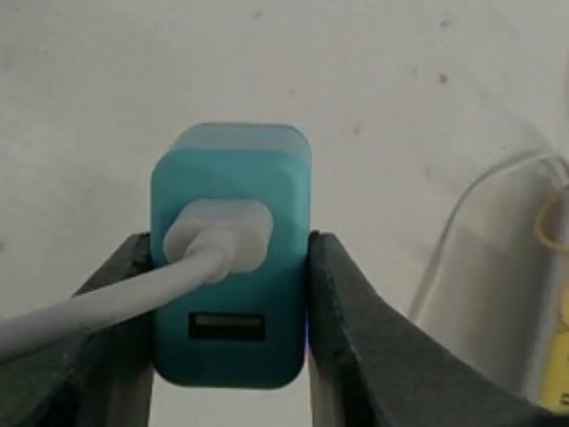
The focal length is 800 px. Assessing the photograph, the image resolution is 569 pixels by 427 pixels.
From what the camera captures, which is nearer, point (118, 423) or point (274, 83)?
point (118, 423)

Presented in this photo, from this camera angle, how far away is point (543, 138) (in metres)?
0.468

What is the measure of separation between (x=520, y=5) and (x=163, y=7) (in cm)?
24.8

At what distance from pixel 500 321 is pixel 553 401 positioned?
0.096 m

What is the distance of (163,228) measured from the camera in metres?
0.139

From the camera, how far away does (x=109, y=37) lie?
0.251m

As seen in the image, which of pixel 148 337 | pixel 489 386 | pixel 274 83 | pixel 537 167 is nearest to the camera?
pixel 489 386

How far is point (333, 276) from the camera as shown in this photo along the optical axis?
0.120 m

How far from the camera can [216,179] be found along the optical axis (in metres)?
0.137

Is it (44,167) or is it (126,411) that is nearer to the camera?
(126,411)

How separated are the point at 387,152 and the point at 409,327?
0.268m

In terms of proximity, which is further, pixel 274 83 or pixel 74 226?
pixel 274 83

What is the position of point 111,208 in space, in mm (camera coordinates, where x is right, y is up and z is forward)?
(-56, 2, 261)

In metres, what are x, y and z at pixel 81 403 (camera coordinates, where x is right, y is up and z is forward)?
(-0.021, -0.019, 0.083)

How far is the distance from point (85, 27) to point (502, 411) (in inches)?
7.96

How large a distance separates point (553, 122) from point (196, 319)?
0.390 metres

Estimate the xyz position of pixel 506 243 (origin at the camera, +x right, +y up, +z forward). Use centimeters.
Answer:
(12.3, -1.6, 44.9)

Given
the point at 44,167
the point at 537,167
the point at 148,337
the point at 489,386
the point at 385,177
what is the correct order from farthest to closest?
the point at 537,167
the point at 385,177
the point at 44,167
the point at 148,337
the point at 489,386

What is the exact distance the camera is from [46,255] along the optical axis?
0.246 metres

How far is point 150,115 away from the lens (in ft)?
0.874

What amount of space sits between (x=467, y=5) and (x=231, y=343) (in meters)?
0.306

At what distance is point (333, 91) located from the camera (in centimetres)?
33.1

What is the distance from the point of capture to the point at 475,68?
408 millimetres
